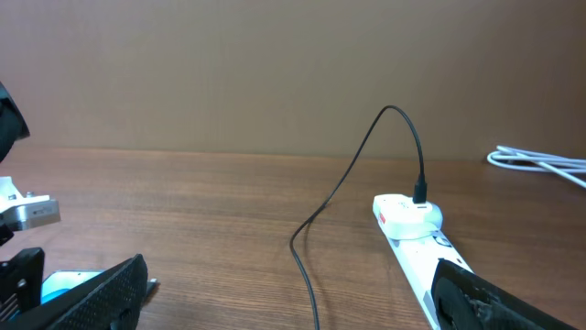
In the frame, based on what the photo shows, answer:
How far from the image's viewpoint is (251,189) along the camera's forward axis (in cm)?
51.4

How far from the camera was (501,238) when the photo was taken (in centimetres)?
38.4

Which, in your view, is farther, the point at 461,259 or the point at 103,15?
the point at 103,15

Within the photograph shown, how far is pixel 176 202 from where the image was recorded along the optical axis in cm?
48.1

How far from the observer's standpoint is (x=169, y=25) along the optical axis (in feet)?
1.863

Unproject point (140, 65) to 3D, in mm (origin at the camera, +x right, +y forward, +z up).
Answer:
(-309, 610, 203)

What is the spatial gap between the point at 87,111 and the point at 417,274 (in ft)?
2.412

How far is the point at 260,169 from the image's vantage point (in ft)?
1.923

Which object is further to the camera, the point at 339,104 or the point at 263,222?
the point at 339,104

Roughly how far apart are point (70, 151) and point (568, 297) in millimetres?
900

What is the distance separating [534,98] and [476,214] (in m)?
0.282

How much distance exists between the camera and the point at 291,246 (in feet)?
1.238

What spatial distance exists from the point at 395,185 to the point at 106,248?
0.445 m

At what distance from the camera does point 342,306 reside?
0.296 m

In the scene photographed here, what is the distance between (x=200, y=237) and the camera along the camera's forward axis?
39.7 centimetres

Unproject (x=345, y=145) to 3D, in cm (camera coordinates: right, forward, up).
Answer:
(11.7, 62.9, 4.0)

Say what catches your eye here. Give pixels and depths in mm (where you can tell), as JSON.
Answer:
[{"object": "white lead", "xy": [540, 163], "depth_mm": 543}, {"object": "black cable", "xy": [312, 216]}, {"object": "socket", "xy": [423, 274], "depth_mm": 300}]

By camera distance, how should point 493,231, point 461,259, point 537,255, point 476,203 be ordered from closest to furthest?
point 461,259, point 537,255, point 493,231, point 476,203
